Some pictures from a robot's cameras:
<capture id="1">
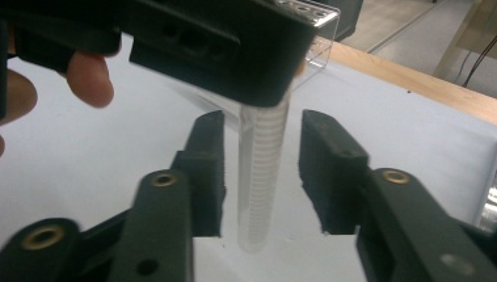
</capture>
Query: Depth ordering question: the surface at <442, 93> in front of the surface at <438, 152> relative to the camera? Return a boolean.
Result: False
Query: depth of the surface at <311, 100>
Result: 31.7cm
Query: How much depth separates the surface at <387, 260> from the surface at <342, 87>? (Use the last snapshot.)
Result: 27.5cm
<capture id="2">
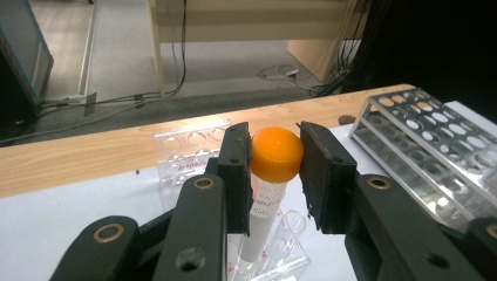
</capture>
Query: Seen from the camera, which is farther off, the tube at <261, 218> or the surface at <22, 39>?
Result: The surface at <22, 39>
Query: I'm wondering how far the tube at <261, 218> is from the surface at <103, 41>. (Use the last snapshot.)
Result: 238.2cm
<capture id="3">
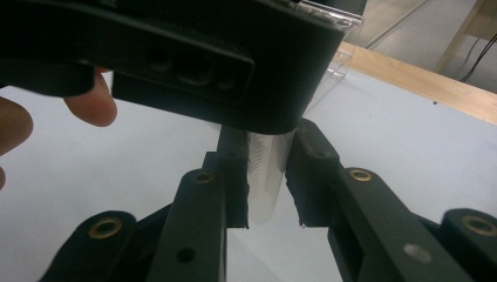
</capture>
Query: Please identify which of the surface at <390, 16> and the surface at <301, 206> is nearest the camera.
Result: The surface at <301, 206>
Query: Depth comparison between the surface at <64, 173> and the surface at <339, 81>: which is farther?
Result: The surface at <339, 81>
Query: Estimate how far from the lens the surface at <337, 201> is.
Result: 7.8cm
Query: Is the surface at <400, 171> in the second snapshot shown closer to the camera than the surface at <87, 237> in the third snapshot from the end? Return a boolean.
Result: False
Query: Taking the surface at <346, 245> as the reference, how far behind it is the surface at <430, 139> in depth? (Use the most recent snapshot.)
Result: 17.8cm
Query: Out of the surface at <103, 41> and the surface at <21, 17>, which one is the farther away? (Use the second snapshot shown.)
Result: The surface at <103, 41>
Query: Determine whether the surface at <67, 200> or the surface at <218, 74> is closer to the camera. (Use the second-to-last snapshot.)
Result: The surface at <67, 200>
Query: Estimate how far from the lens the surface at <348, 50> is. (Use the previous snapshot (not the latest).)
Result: 172.4cm
